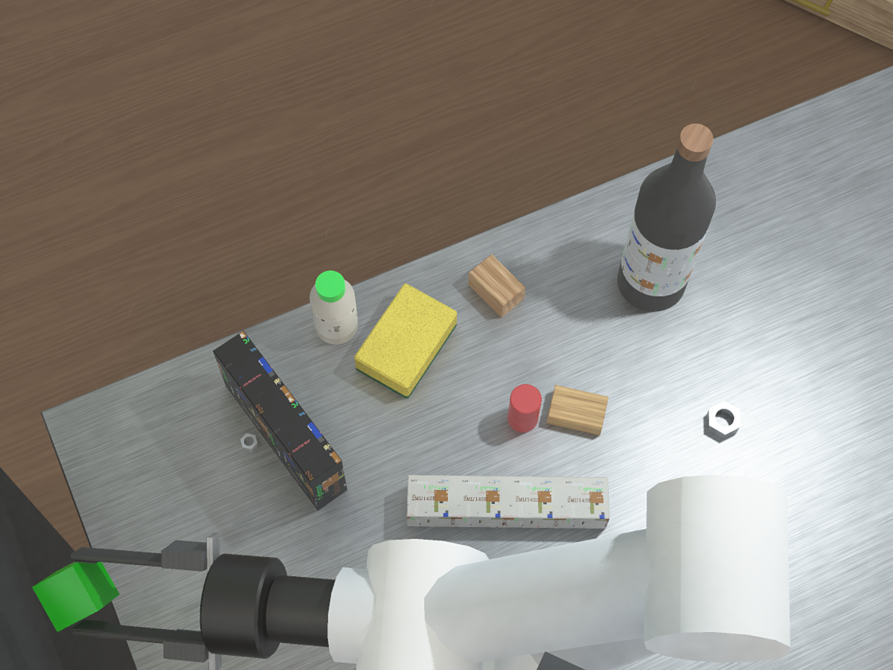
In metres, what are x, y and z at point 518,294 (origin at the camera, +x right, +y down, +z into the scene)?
(0.077, -0.044, 1.553)

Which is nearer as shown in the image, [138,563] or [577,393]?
[138,563]

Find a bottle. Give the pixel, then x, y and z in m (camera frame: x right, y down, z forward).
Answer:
[333, 308], at (-0.116, -0.027, 1.487)

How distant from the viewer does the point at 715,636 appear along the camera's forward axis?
97.6 centimetres

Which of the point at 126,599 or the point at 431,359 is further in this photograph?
the point at 431,359

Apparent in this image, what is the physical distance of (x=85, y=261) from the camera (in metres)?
2.396

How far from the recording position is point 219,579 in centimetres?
118.9

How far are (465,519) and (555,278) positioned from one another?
11.84 inches

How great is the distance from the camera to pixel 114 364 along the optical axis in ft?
7.624

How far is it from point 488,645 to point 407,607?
0.240 ft

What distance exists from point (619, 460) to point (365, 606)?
43.6 cm

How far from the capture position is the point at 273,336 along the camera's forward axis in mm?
1563

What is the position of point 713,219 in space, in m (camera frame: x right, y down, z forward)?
(0.299, -0.129, 1.622)

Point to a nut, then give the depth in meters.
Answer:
(725, 411), 1.521 meters

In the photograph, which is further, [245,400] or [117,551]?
[245,400]

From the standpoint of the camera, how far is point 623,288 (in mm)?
1569

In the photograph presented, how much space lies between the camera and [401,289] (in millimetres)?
1549

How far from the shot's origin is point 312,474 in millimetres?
1398

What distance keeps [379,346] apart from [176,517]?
274mm
